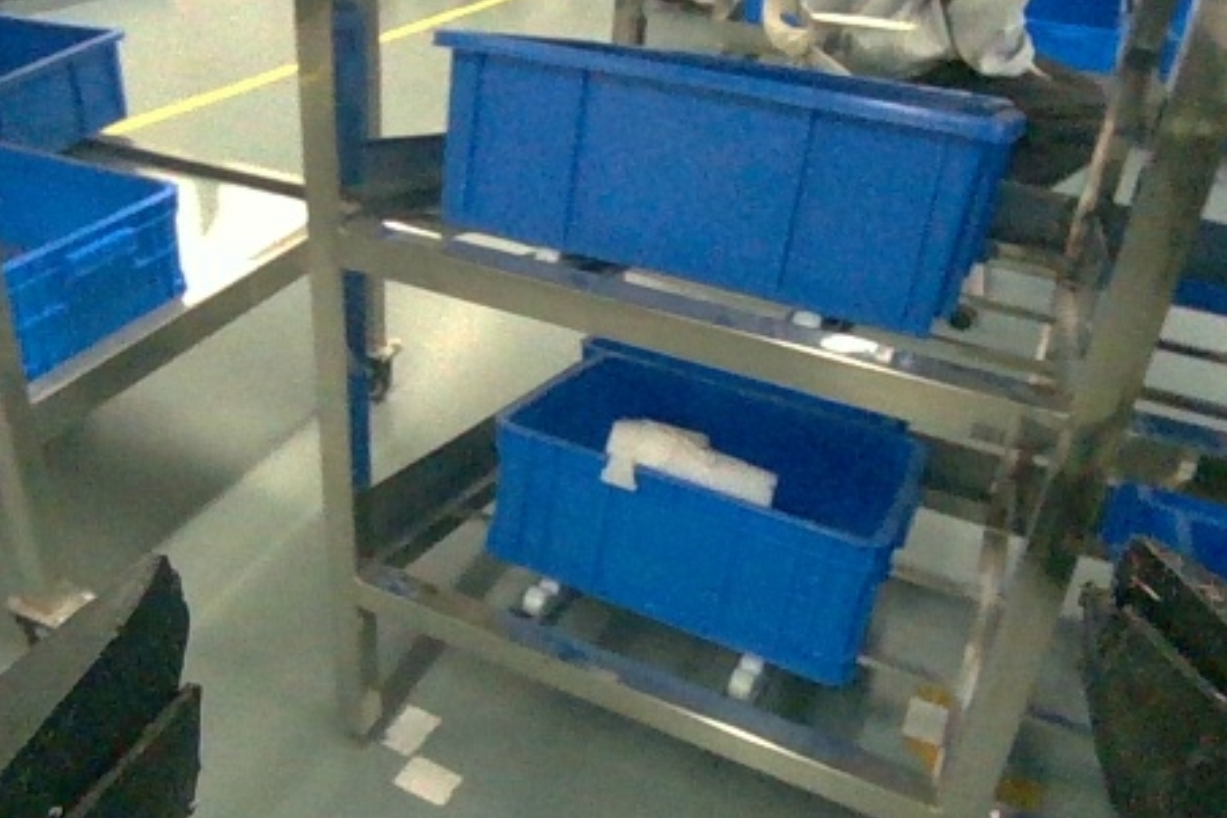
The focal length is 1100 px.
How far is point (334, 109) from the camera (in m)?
0.961
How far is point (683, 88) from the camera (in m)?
0.891
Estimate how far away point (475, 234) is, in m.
1.028
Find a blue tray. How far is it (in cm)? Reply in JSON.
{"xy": [778, 583], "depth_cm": 111.0}
